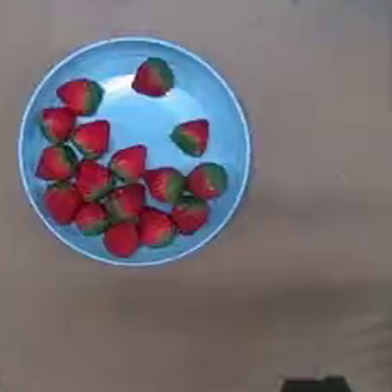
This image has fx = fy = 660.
Tell me how far into the scene pixel [323, 126] sits, measured from the camera.
58.4 cm
Does the dark red strawberry near [126, 173] lie beyond 31 cm of the camera? (yes/no)
Yes
Depth of pixel [148, 197] from the viewer?
57.9 cm
What's the camera's distance to pixel [98, 343]?
61.7 cm
